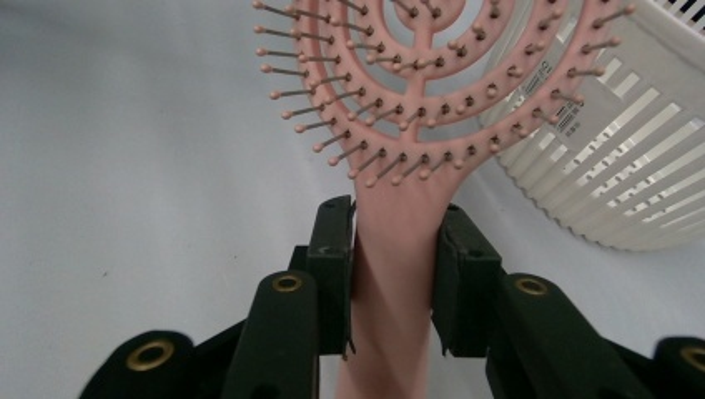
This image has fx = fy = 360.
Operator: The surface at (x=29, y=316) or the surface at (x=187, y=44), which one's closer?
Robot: The surface at (x=29, y=316)
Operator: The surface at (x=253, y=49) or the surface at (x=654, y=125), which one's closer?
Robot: The surface at (x=654, y=125)
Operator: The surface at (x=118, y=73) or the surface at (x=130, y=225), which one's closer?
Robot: The surface at (x=130, y=225)
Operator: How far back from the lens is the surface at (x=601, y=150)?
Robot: ~145mm
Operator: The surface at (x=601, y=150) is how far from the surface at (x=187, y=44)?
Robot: ~230mm
